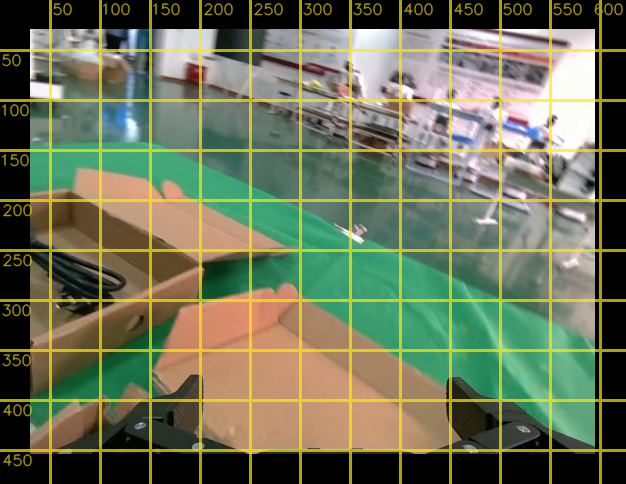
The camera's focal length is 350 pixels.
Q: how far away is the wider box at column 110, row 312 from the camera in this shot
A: 29.3 centimeters
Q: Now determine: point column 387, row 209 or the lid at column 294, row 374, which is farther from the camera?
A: point column 387, row 209
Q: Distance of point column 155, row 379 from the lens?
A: 26.9 centimeters
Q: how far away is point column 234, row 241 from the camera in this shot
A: 54.9 centimeters
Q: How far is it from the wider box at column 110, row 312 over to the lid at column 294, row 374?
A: 17.4 centimeters
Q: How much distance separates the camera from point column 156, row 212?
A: 53.4 centimeters
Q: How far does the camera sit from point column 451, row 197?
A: 372.6 centimeters
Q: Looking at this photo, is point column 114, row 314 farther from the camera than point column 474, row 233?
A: no
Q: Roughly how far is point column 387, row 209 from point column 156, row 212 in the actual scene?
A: 263.1 centimeters
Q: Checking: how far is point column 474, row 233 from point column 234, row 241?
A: 281.8 centimeters
